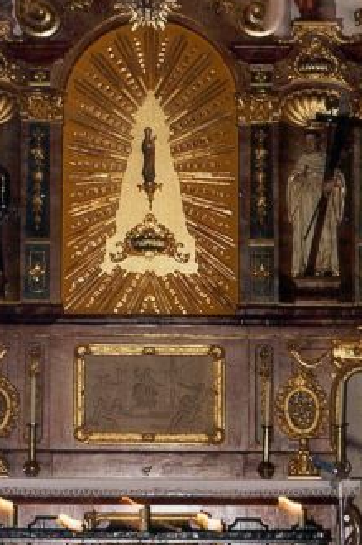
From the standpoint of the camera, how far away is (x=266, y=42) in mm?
10682

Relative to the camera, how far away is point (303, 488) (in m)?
10.2

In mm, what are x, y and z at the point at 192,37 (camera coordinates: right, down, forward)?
(69, -1415, 10800)

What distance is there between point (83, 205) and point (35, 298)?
63 centimetres

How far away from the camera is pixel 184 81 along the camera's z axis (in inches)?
426

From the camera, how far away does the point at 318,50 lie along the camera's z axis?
10.8m

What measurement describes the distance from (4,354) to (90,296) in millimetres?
612

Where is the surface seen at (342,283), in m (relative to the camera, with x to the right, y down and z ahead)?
(0.96, 0.06, 10.67)

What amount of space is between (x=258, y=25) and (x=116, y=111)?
0.99 meters

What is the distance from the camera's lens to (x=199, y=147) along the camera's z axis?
10.8 m

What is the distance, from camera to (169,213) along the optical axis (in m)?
10.7

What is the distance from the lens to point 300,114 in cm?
1072

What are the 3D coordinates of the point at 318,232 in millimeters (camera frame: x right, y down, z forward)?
(808, -239, 10607)

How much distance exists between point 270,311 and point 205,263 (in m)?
0.49

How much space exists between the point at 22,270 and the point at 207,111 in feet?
4.82

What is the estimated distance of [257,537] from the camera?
6710mm

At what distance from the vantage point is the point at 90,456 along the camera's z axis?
10.5 metres

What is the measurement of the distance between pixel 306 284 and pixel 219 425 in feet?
3.21
